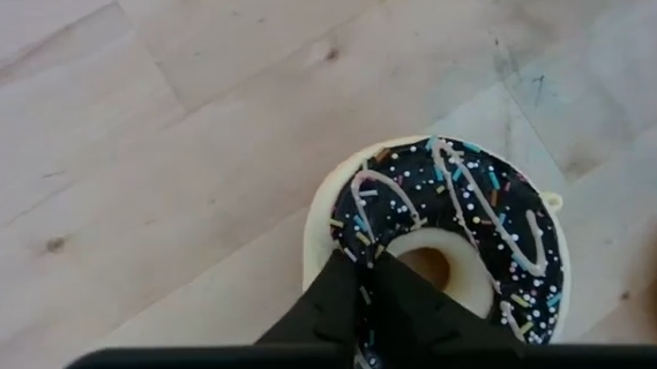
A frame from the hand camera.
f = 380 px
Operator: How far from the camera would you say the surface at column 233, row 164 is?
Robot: 12.6 centimeters
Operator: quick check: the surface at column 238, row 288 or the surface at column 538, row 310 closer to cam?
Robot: the surface at column 538, row 310
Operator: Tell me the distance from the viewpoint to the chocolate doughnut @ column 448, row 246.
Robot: 10.1 centimeters
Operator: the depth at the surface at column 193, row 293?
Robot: 12.0 centimeters
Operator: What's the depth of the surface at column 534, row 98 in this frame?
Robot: 14.2 centimeters
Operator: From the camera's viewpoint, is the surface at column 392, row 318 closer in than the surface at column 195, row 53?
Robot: yes
